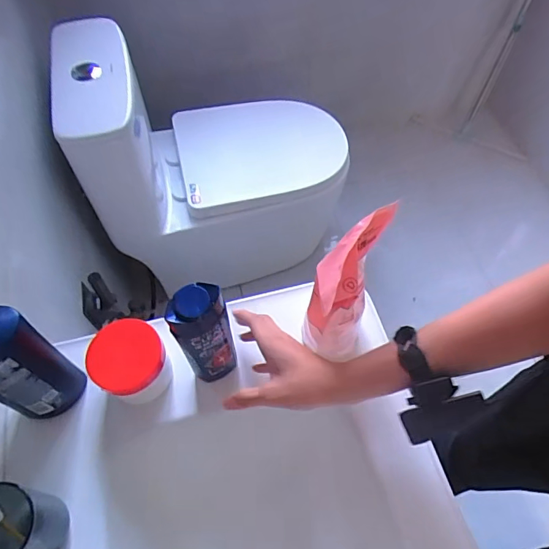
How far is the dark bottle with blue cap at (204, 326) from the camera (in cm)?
46.9
